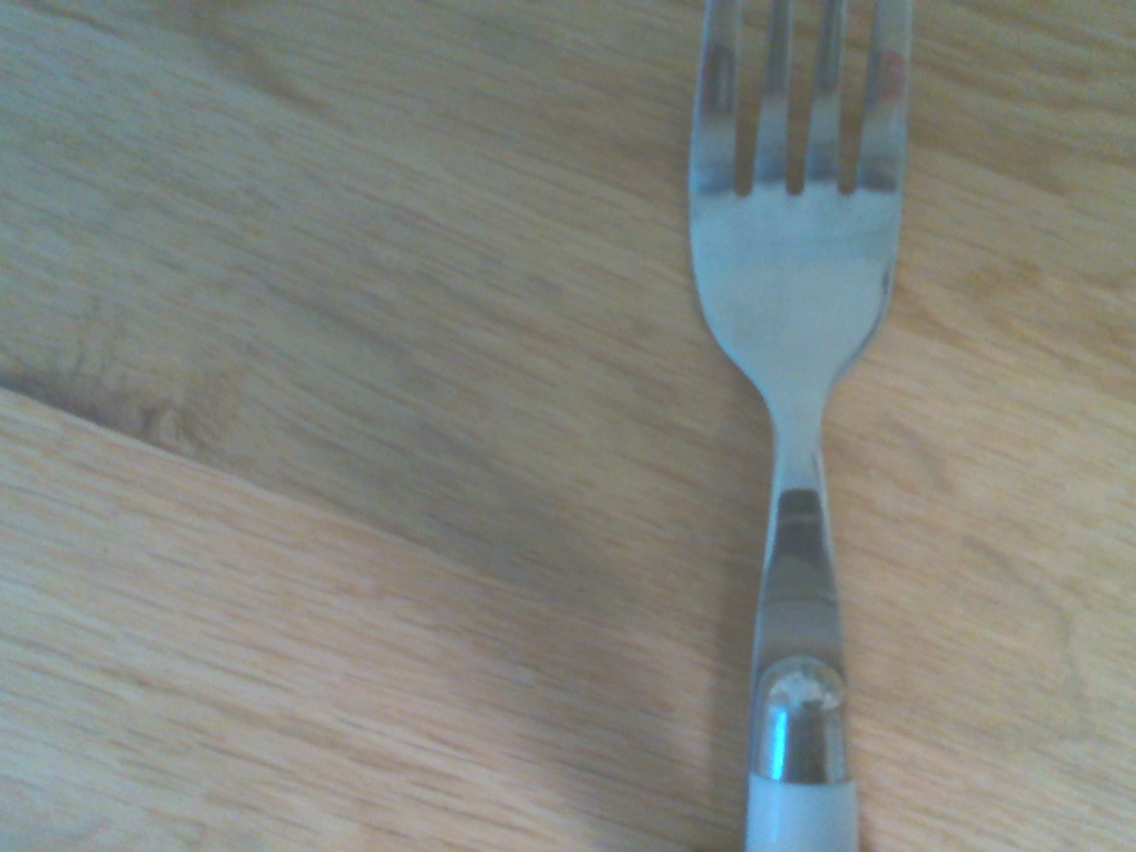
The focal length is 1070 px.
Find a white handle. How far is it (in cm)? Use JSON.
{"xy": [799, 815], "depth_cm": 13.5}
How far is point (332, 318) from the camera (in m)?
0.147
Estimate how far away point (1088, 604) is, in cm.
14.4
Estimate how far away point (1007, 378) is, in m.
0.144
